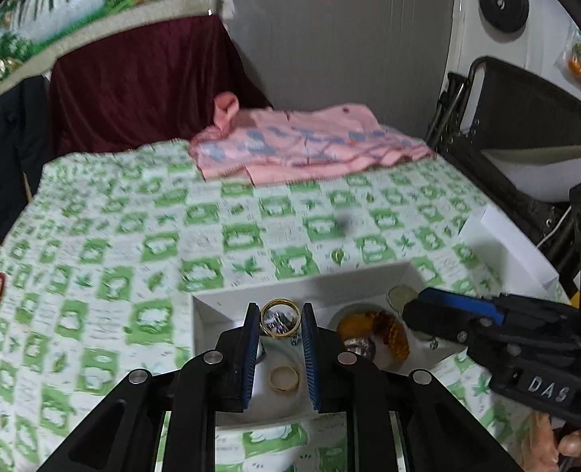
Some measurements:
Q: I'm trying to figure out if the open white box at (x=239, y=301) or pixel (x=90, y=121) is closer to the camera. Which?
A: The open white box at (x=239, y=301).
Q: 65 cm — is pixel (x=386, y=205) closer than that to the camera? True or false?
A: True.
Q: Please identify which of pixel (x=411, y=274) and pixel (x=408, y=223) is nearest the camera.
A: Pixel (x=411, y=274).
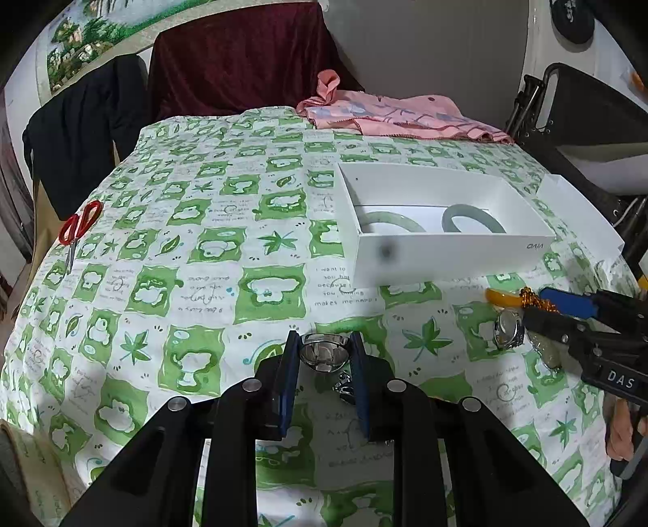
Q: I'm trying to figure out if pixel (x=417, y=147) or pixel (x=491, y=249) is closer to the camera. Which?
A: Pixel (x=491, y=249).
Q: 20 cm — is pixel (x=238, y=132) closer than that to the camera? True or false?
A: False.
Q: Please identify which of pixel (x=292, y=191) and pixel (x=519, y=165) is nearest the camera.
A: Pixel (x=292, y=191).
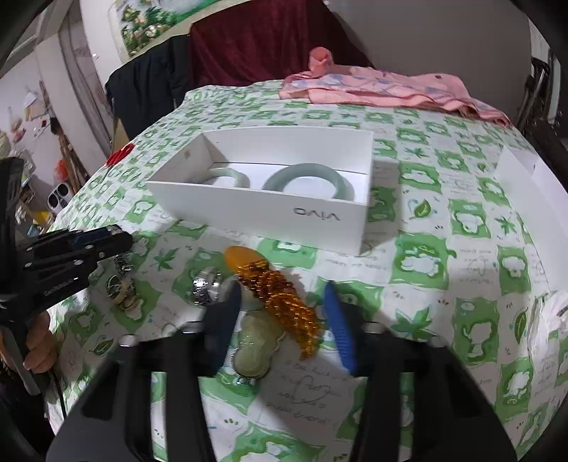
Q: I'm trying to figure out if pixel (x=160, y=190) or pixel (x=369, y=296) is closer to the camera. Which?
A: Pixel (x=369, y=296).
Q: 20 cm — is the pale jade pendant at (x=256, y=348) closer than that to the camera? True or false?
A: True.
Q: Please identify which of pixel (x=159, y=195) and pixel (x=260, y=71) is nearest the camera.
A: Pixel (x=159, y=195).
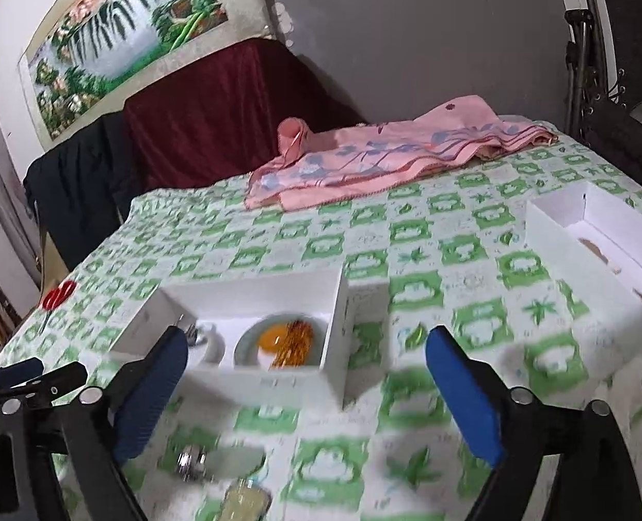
Q: I'm trying to figure out if pixel (x=91, y=198) or the pale pendant at (x=239, y=510) is closer to the camera. Which?
A: The pale pendant at (x=239, y=510).
Q: 10 cm — is the amber pendant at (x=275, y=335) closer than that to the camera? True or false?
A: False.
Q: Please identify which of the white box at (x=336, y=319) and pixel (x=230, y=179) is nearest the camera.
A: The white box at (x=336, y=319).
